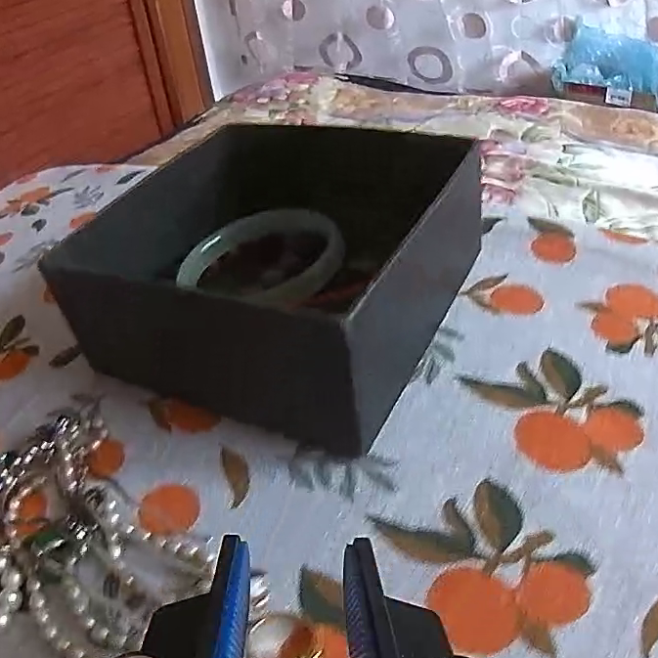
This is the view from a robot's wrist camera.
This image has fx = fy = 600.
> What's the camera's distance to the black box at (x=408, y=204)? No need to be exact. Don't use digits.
twenty-four centimetres
